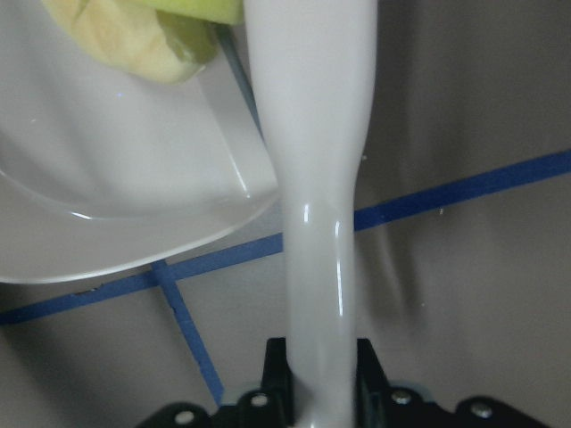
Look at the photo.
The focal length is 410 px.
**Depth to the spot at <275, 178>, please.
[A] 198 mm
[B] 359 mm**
[A]

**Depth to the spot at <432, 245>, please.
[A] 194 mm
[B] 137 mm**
[A]

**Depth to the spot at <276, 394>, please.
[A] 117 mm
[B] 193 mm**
[A]

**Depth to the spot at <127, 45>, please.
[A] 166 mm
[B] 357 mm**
[A]

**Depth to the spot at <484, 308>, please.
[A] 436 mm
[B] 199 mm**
[B]

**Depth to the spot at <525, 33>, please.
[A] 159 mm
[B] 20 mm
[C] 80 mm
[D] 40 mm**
[A]

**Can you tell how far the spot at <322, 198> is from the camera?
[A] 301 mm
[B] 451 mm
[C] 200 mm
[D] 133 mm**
[D]

